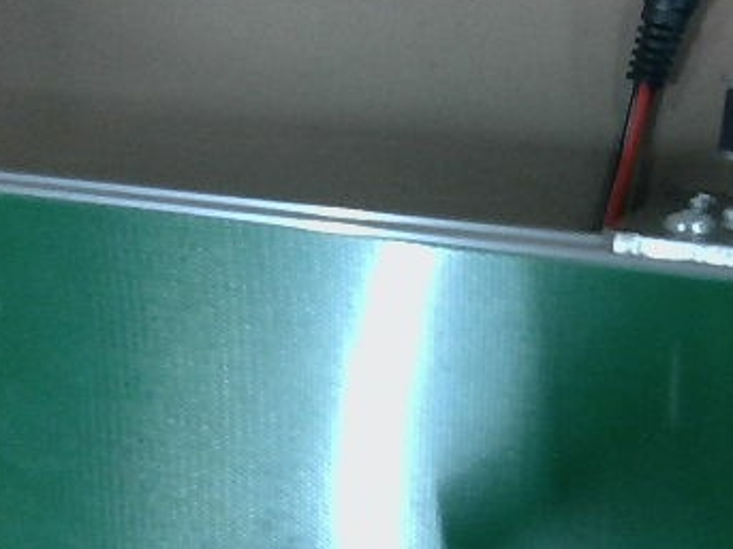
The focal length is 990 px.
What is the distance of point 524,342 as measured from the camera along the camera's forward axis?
153mm

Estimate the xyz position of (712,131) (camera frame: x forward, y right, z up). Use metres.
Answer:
(0.202, 0.072, 0.030)

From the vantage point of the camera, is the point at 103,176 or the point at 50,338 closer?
the point at 50,338

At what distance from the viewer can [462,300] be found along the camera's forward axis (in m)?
0.157

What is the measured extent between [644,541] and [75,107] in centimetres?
18.7

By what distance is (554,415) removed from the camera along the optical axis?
0.153 m

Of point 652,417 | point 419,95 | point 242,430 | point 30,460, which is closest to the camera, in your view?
point 652,417

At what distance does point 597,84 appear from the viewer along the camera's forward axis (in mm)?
211

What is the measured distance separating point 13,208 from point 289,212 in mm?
54

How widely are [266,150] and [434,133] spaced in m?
0.044

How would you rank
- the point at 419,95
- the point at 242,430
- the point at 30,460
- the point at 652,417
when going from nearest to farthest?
the point at 652,417 → the point at 242,430 → the point at 30,460 → the point at 419,95

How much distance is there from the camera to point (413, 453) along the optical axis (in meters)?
0.164

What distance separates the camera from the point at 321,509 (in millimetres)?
174

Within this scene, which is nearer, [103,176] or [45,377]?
[45,377]

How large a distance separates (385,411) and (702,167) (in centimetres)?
9.0

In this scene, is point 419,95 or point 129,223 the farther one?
point 419,95

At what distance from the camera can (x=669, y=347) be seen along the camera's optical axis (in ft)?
0.471

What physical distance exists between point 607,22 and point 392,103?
0.171 feet

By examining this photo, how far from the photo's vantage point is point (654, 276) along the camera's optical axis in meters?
0.142

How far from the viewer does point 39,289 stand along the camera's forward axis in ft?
0.628

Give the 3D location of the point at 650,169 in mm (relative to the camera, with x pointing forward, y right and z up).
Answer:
(208, 61, 23)

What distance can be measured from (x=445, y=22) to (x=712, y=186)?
69mm

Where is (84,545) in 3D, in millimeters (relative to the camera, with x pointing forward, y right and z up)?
(197, -55, -53)
